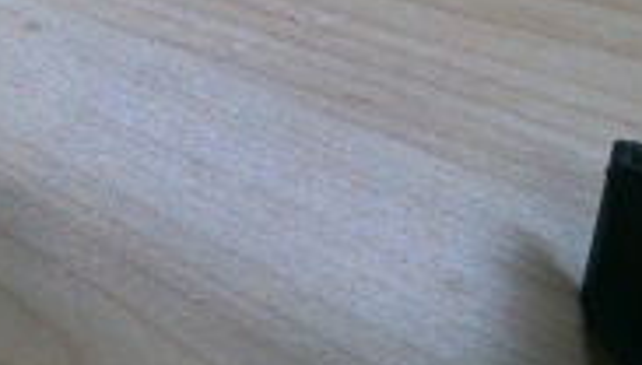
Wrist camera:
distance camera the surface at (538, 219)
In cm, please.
11.1
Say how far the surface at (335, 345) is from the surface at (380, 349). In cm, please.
0.6
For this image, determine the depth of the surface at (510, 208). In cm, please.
11.1
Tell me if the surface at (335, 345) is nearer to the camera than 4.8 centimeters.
No
